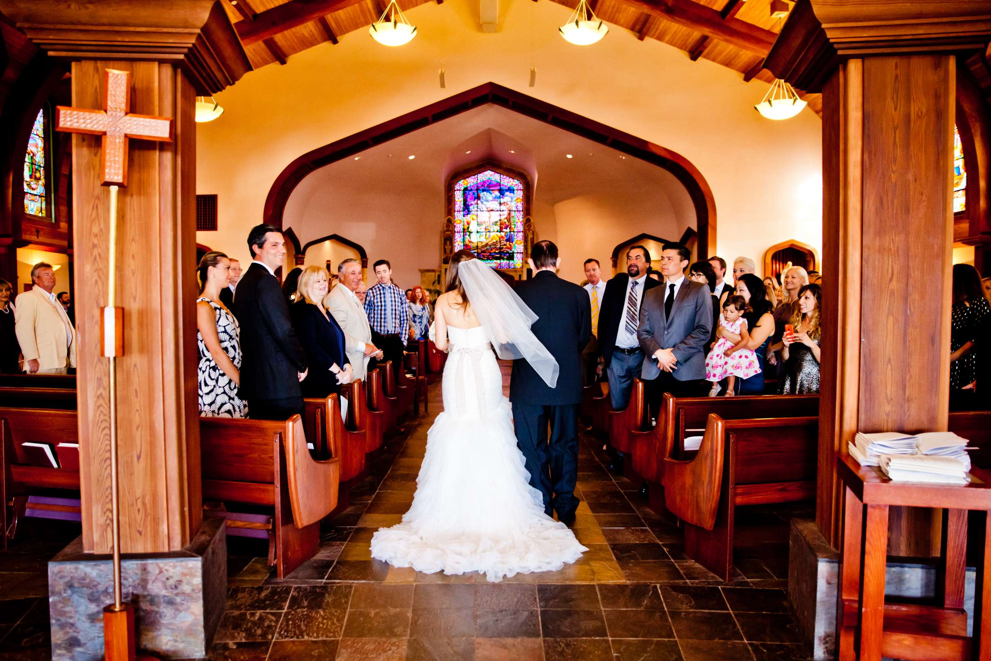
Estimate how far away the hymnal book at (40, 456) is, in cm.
287.5
